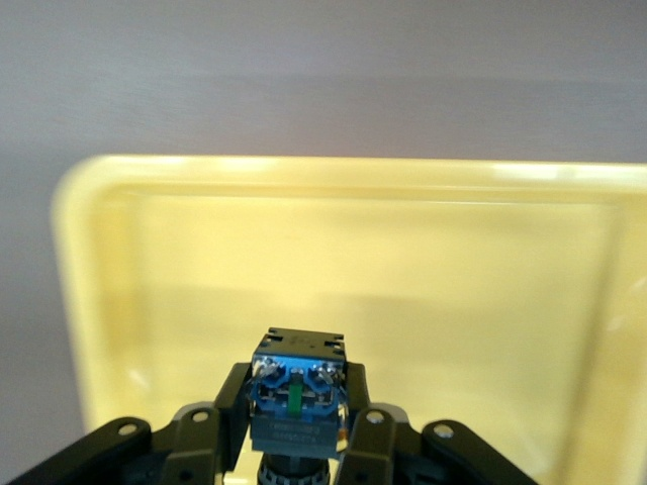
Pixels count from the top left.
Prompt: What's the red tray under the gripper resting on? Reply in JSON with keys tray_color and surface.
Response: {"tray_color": "yellow, not red", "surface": "plain grey surface"}

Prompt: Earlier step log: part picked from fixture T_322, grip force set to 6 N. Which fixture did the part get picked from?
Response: Fixture T_322

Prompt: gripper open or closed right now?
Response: Closed on a part

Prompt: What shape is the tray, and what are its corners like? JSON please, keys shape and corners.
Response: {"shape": "rectangular", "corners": "rounded"}

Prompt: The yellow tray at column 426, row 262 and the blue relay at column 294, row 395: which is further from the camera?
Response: yellow tray

